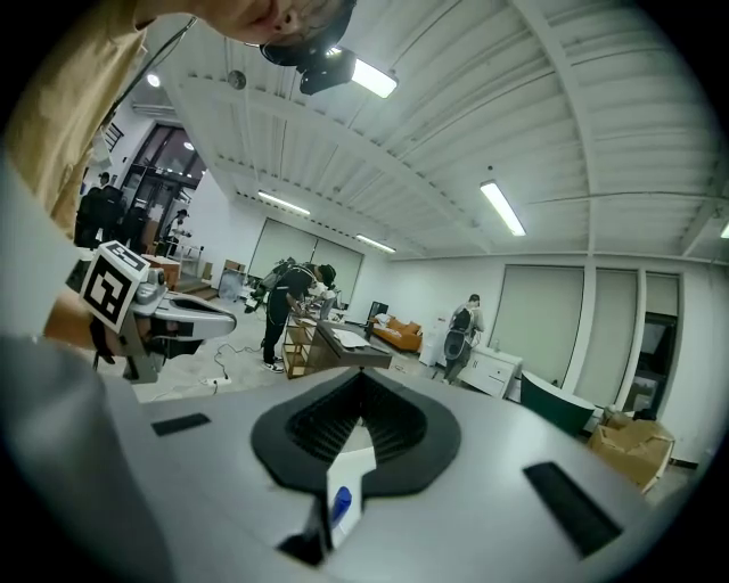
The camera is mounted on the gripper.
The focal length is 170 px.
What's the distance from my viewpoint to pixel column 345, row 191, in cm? 290.9 cm
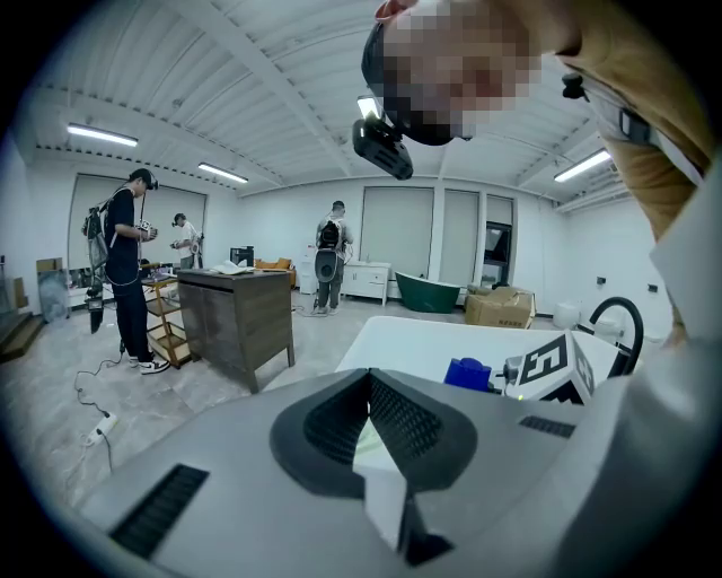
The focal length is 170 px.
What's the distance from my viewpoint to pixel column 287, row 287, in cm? 112.6 cm
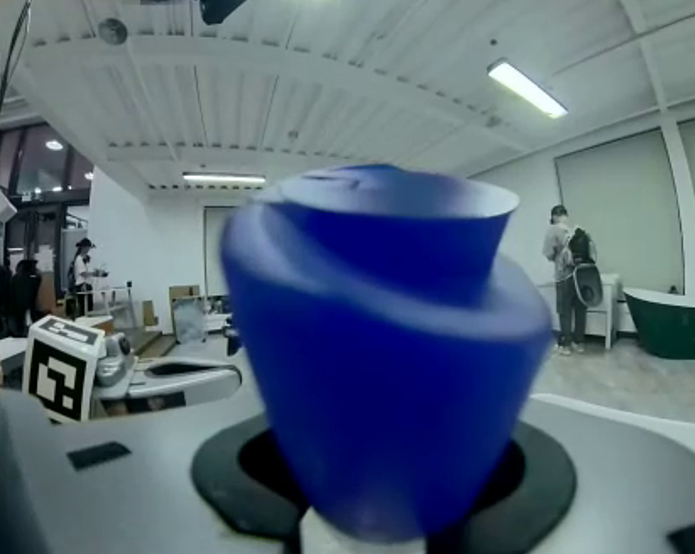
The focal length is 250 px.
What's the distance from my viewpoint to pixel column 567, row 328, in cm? 214.6 cm
